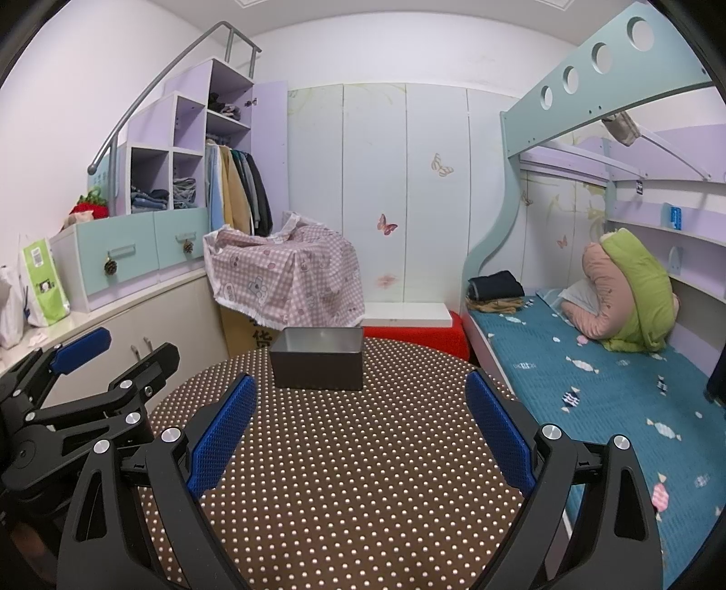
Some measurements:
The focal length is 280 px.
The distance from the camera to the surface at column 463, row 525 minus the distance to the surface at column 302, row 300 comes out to -88.6 cm.
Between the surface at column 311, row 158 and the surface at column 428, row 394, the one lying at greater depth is the surface at column 311, row 158.
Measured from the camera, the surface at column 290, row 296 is 107.3 cm away.
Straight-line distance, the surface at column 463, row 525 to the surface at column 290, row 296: 98.5 cm.
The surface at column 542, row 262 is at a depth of 160.5 cm.
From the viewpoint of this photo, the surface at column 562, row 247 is 154.1 cm away.
